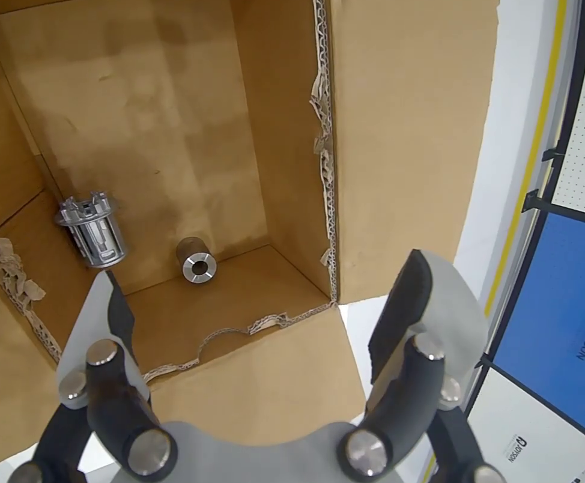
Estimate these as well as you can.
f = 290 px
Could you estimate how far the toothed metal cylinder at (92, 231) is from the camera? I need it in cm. 26.0 cm
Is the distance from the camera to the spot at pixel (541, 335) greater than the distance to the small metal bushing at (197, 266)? yes
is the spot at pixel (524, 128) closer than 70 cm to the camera no
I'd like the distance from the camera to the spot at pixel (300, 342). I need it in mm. 282 mm
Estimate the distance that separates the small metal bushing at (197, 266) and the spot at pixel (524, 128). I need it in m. 1.998 m
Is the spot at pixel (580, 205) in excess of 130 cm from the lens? yes
